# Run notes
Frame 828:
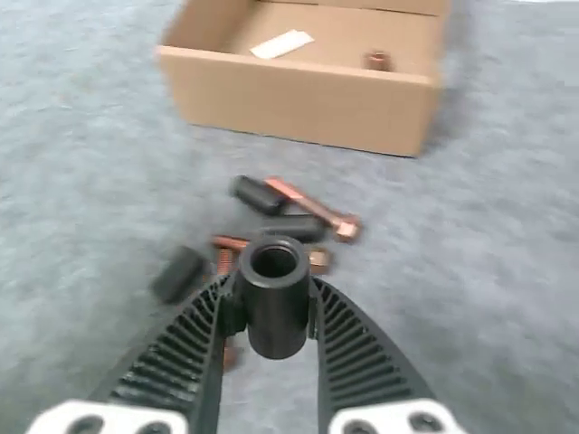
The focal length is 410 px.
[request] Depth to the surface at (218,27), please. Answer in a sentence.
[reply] It's about 36.3 cm away.
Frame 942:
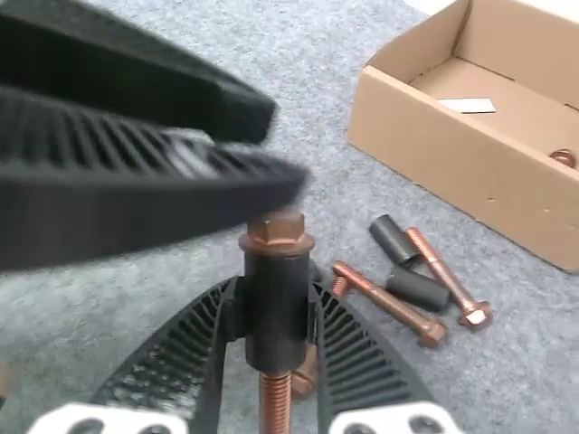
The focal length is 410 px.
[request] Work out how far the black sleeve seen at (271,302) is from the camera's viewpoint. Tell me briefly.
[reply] Somewhere near 11.2 cm.
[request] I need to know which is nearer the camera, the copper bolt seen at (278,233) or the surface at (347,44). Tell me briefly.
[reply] Looks like the copper bolt seen at (278,233).
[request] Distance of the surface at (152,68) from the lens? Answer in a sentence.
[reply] The surface at (152,68) sits about 8.9 cm away.
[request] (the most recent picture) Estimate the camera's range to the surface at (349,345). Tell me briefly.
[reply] Close to 9.8 cm.
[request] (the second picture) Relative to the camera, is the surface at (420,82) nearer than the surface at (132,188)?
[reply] No
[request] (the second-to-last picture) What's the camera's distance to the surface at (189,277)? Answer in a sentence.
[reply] The surface at (189,277) sits about 24.6 cm away.
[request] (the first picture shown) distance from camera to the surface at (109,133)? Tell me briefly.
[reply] Roughly 33.3 cm.
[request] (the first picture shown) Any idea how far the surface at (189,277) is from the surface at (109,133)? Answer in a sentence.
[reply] I get 16.1 cm.
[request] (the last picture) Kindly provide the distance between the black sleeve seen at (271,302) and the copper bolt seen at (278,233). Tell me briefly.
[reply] About 1.9 cm, straight-line.
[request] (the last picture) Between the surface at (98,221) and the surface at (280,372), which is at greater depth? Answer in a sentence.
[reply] The surface at (280,372) is the more distant one.
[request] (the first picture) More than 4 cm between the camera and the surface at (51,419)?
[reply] Yes
